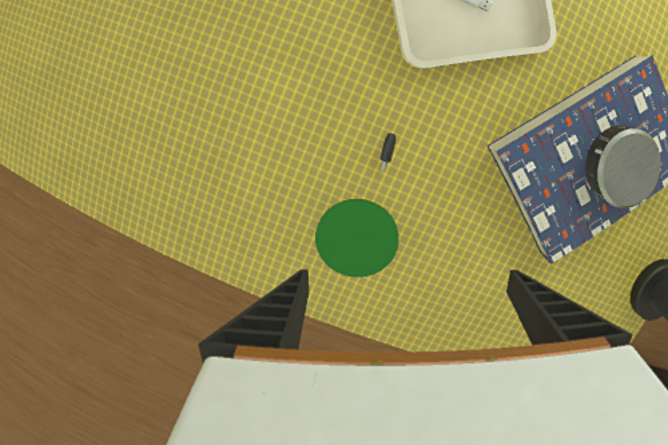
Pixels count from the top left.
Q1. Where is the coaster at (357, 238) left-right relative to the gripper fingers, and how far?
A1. Left 3.0 centimeters.

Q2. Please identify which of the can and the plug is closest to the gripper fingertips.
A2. The plug.

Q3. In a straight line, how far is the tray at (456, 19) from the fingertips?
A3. 31.3 centimeters.

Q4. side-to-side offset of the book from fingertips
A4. Right 18.6 centimeters.

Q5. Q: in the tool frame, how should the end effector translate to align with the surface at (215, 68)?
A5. Left 17.9 centimeters / up 9.2 centimeters.

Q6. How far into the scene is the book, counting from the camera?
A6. 40.4 centimeters.

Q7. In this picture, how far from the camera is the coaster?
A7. 45.8 centimeters.

